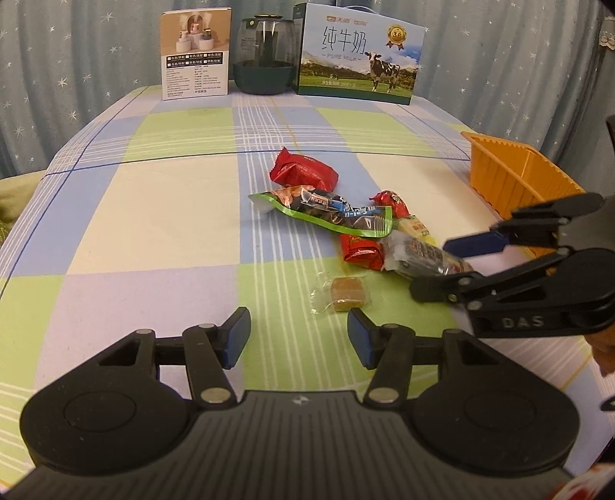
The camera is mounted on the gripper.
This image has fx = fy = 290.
How do the white box located at x=196, y=54 and the green packet located at x=331, y=212 compare, which is closer to the camera?

green packet

Please tell me the depth of the big red packet located at x=304, y=173 as seen from the camera. Use centimeters. Leave out the unit.

25.3

Could you work out the distance between the milk carton box located at x=358, y=58 and the dark jar located at x=265, y=62 in centimeters? Leave out the unit.

19.0

I'd like to know which is nearer the camera: the orange tray located at x=511, y=181 or the milk carton box located at x=358, y=58.

orange tray

As seen in the photo, which lies farther from the camera: the dark jar located at x=265, y=62 or the small red candy located at x=361, y=252?

dark jar

